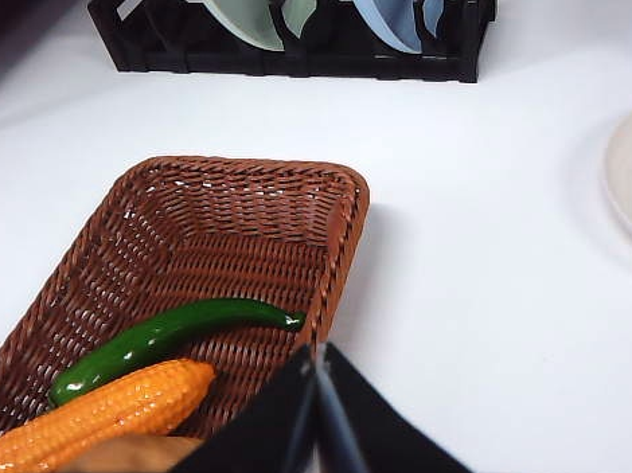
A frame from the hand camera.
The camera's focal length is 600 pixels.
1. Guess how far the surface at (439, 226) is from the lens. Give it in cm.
45.4 cm.
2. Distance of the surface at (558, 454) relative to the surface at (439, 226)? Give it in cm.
18.3 cm.
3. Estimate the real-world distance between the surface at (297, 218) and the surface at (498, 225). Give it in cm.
14.7 cm.
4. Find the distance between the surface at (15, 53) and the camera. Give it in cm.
77.8 cm.
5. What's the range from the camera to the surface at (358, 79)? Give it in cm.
60.5 cm.
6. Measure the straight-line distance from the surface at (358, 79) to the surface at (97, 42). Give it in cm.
36.0 cm.
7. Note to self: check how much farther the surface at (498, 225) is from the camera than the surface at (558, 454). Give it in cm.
11.8 cm.
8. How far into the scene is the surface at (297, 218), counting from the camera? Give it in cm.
44.1 cm.
